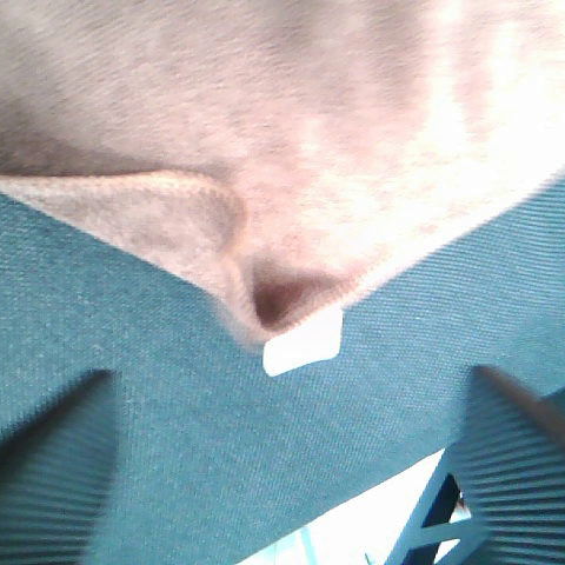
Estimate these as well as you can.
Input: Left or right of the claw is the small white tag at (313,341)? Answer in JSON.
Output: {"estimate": "right"}
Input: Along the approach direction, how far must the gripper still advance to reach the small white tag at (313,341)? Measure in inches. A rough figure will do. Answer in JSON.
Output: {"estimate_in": 4}
